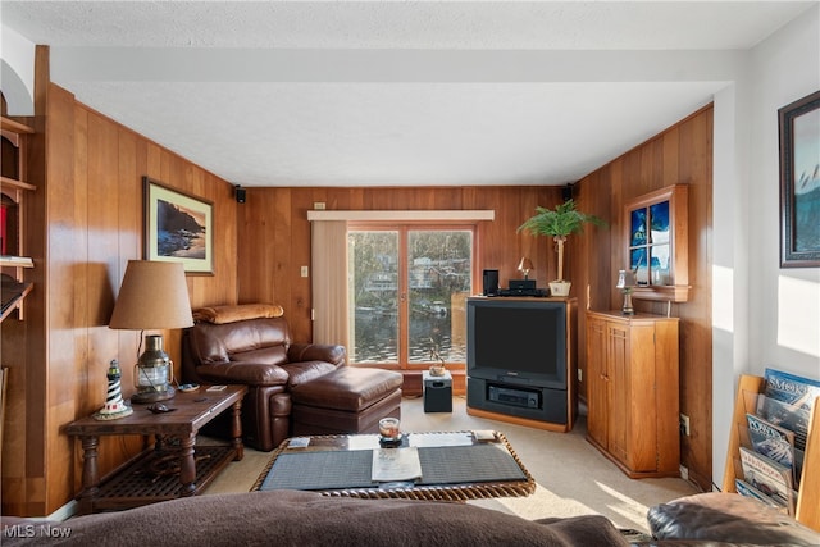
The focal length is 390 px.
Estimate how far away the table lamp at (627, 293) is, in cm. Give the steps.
Edges: (627, 269), (624, 314)
Real size ≈ 32.8 cm
Size in pixels = √((627 − 624)² + (314 − 269)²) = 45 px
Depth = focal length × real size / size in pixels = 390 × 32.8 / 45 = 284.3 cm
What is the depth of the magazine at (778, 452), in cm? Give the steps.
Edges: (746, 418), (801, 465)
Real size ≈ 32.8 cm
Size in pixels = √((801 − 746)² + (465 − 418)²) = 72 px
Depth = focal length × real size / size in pixels = 390 × 32.8 / 72 = 177.7 cm
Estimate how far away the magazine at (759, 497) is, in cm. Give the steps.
Edges: (735, 483), (787, 513)
Real size ≈ 27.9 cm
Size in pixels = √((787 − 735)² + (513 − 483)²) = 60 px
Depth = focal length × real size / size in pixels = 390 × 27.9 / 60 = 181.3 cm
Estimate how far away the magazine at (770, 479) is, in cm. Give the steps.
Edges: (740, 447), (792, 512)
Real size ≈ 37.6 cm
Size in pixels = √((792 − 740)² + (512 − 447)²) = 83 px
Depth = focal length × real size / size in pixels = 390 × 37.6 / 83 = 176.7 cm
